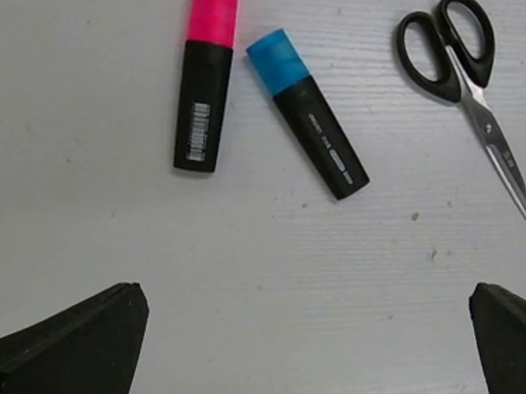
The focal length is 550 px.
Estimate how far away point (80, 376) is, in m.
0.112
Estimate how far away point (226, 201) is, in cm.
32.5
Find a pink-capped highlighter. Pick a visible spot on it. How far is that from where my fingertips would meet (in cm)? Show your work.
Where the fingertips would meet: pixel (307, 295), depth ~ 14.9 cm
Pink-capped highlighter: pixel (205, 59), depth ~ 30.8 cm
Forward = object depth - fingertip depth = 30.8 - 14.9 = 15.9 cm
Right of the fingertips ~ -6.4 cm
Down from the fingertips ~ -11.5 cm
Total distance = sqrt(forward**2 + right**2 + down**2) = sqrt(15.9**2 + (-6.4)**2 + (-11.5)**2) = 20.6 cm
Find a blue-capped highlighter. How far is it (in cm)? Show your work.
Location: (295, 93)
Edges: (262, 39), (355, 191)
Size in the image = sqrt((355 - 262)**2 + (191 - 39)**2) = 178 px
Actual size ~ 10.3 cm
Distance = focal length * actual size / size in the image = 550 * 10.3 / 178 = 31.8 cm
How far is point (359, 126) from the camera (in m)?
0.340
